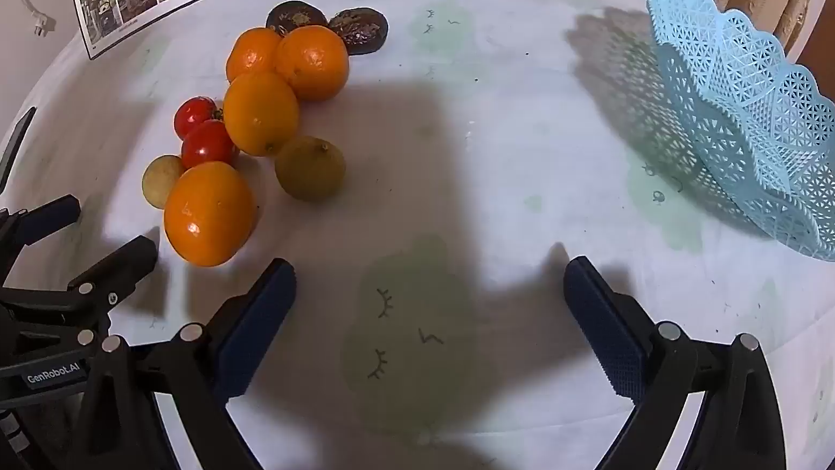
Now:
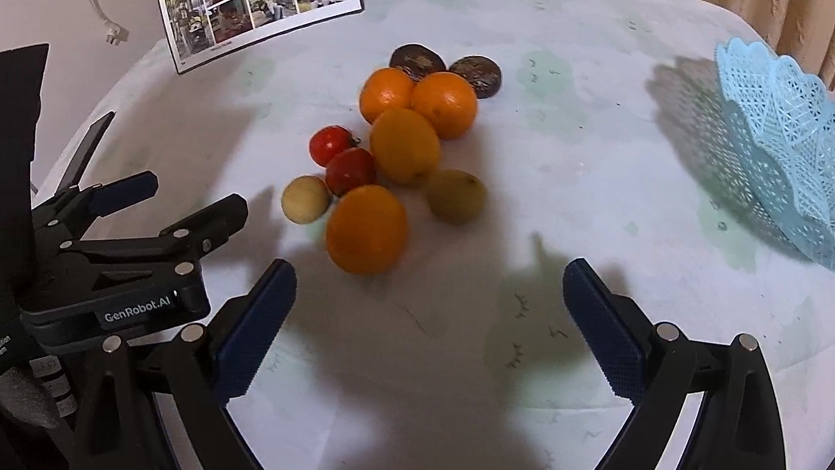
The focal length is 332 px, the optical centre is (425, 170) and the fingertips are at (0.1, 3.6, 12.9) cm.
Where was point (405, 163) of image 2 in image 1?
[253, 132]
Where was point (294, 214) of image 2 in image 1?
[153, 200]
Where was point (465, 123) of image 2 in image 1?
[332, 82]
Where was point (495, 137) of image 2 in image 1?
[370, 97]
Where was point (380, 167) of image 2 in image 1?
[232, 139]
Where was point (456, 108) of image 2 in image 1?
[317, 64]
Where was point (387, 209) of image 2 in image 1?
[220, 189]
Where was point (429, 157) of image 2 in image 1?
[281, 123]
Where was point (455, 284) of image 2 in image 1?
[308, 275]
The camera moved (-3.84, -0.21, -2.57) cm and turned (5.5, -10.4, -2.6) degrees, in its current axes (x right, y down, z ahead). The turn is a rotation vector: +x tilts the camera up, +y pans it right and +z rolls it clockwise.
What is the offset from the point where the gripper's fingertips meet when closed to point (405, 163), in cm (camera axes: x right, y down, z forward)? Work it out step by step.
Same point in image 1: (253, 132)
Lens distortion: too large to triangulate
Depth ≈ 16.6 cm
Right of the camera = (x - centre x) * depth / focal length = (405 - 425) * 16.6 / 332 = -1.0 cm
Down from the camera = (y - centre y) * depth / focal length = (163 - 170) * 16.6 / 332 = -0.4 cm
From the fingertips = (right, down, depth) - fingertips = (-1.0, -0.4, 16.6) - (0.1, 3.6, 12.9) = (-1.1, -4.0, 3.7) cm
If I closed now, would that point be between the fingertips? no
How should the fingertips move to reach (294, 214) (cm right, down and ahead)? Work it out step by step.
Same point in image 1: (153, 200)
Lens distortion: too large to triangulate
Depth ≈ 16.4 cm
Right of the camera ≈ -6.9 cm
Down from the camera ≈ 2.3 cm
From the fingertips = (right, down, depth) - fingertips = (-6.9, 2.3, 16.4) - (0.1, 3.6, 12.9) = (-7.0, -1.3, 3.5) cm
If I closed now, would that point be between the fingertips? no
